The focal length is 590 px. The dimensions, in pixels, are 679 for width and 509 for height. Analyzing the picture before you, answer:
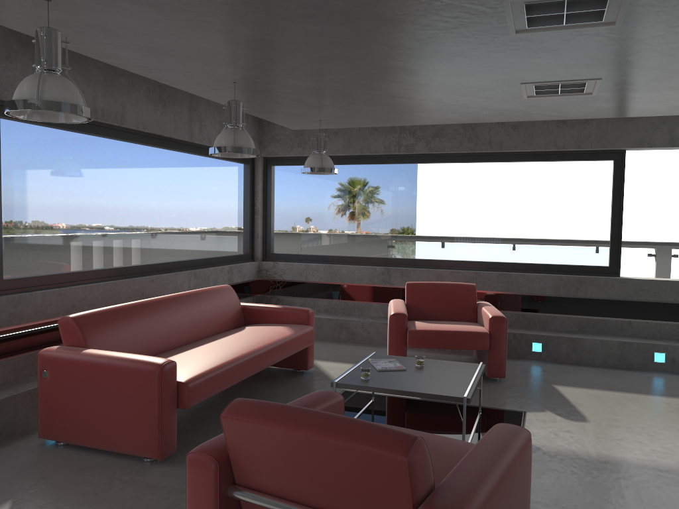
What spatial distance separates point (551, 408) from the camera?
506cm

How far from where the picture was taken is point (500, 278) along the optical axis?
7.29 meters

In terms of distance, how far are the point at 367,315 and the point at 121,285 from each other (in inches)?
132

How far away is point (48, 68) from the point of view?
9.30 ft

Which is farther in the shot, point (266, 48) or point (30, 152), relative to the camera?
point (30, 152)

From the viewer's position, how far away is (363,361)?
4835mm

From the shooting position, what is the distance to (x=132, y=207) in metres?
6.05

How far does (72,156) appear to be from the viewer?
17.3 ft

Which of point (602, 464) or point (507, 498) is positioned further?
point (602, 464)

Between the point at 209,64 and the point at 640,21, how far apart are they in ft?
8.65

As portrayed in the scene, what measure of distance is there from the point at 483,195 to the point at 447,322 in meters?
1.99

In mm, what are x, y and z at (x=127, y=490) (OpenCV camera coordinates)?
(-1234, 1377, 3426)

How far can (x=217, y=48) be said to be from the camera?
3623mm

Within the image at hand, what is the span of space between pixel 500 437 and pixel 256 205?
6309mm

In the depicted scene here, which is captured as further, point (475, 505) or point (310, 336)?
point (310, 336)

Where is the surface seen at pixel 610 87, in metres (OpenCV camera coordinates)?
(2.07, -1.28, 4.49)

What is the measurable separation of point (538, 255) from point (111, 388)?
5.33 meters

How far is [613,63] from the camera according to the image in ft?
12.5

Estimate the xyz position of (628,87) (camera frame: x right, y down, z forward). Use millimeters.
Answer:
(2213, -1278, 4506)

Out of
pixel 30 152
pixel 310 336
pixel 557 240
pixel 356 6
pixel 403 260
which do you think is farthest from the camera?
pixel 403 260

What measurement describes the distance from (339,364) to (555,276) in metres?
2.84

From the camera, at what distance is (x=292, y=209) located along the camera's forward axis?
8387 mm

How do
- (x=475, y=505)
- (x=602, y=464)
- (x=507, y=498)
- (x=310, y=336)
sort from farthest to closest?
(x=310, y=336), (x=602, y=464), (x=507, y=498), (x=475, y=505)
